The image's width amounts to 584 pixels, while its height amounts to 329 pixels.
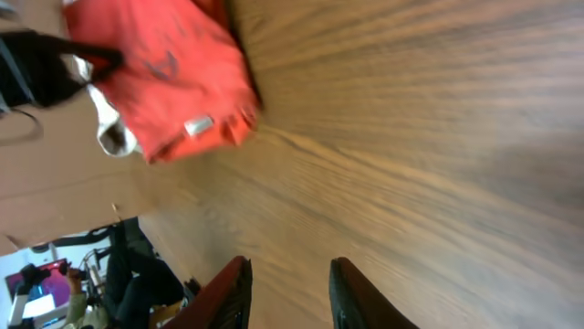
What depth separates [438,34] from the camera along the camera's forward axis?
0.627 ft

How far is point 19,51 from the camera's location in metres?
0.262

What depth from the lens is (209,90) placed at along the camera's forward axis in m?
0.335

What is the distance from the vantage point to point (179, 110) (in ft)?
1.136

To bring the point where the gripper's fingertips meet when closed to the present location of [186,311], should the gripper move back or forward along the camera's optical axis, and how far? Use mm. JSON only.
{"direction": "back", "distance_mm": 35}

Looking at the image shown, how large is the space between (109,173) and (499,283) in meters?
0.945

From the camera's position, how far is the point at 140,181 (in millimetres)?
811

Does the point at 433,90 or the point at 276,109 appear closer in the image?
the point at 433,90

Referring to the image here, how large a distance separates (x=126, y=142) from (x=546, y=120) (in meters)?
0.624

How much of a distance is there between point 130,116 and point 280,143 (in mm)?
193

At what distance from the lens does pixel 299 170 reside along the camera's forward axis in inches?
12.33

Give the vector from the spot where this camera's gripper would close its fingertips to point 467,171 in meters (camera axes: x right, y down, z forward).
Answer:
(0.116, -0.030, 0.096)

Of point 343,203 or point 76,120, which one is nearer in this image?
point 343,203

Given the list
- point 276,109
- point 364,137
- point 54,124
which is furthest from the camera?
point 54,124

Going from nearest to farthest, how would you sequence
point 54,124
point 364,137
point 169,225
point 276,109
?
point 364,137
point 276,109
point 169,225
point 54,124

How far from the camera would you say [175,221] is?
0.645 meters

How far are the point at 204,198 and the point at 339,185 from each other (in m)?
0.303

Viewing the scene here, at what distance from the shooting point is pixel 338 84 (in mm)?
257

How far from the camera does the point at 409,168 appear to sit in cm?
22.1

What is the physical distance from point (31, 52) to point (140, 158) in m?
0.531

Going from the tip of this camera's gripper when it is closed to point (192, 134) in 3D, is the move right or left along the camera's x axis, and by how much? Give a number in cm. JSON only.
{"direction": "left", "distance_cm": 11.3}

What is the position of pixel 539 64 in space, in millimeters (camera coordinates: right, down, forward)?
(133, -53, 156)

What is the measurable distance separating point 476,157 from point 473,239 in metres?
0.055

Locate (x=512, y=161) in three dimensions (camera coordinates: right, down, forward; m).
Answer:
(0.131, -0.001, 0.172)

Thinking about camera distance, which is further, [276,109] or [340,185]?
[276,109]

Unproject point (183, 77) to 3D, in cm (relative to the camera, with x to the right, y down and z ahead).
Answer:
(-12.2, -9.9, 34.0)

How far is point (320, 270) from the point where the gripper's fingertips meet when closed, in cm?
23.5
